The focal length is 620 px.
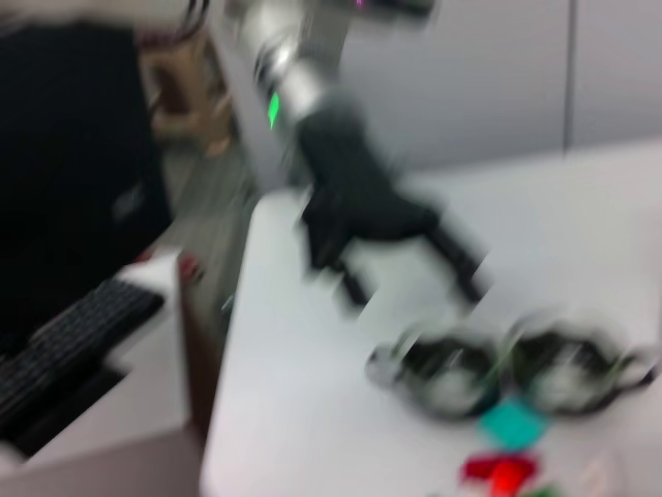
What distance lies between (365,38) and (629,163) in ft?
1.04

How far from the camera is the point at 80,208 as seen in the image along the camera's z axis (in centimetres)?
77.8

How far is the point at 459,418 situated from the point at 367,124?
0.39m

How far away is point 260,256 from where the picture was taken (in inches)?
25.96

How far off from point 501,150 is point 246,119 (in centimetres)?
30.2

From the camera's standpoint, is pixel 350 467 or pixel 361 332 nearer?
pixel 350 467

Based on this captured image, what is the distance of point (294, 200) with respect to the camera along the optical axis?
74.4cm

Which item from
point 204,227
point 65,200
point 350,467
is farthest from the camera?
point 204,227

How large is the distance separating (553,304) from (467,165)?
277 millimetres

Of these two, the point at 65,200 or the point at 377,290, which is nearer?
the point at 377,290

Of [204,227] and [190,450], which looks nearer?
[190,450]

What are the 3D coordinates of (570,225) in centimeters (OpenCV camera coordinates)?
(22.7, -2.7, 61.4)

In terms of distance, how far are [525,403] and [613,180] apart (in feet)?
1.07

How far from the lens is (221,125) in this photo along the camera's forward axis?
2584 millimetres

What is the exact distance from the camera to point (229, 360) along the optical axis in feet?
1.77

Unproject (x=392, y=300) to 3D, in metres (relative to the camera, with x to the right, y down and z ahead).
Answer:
(0.050, 0.044, 0.567)

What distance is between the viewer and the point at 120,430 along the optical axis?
29.88 inches

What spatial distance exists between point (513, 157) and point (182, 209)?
5.472 ft

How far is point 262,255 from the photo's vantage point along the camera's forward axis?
661 mm

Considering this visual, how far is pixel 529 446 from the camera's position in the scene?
0.42 m

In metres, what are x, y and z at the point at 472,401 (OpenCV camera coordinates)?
(0.092, 0.102, 0.432)

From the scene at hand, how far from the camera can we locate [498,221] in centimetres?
64.0

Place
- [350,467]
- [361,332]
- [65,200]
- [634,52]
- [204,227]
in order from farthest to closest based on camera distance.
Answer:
[204,227], [65,200], [634,52], [361,332], [350,467]
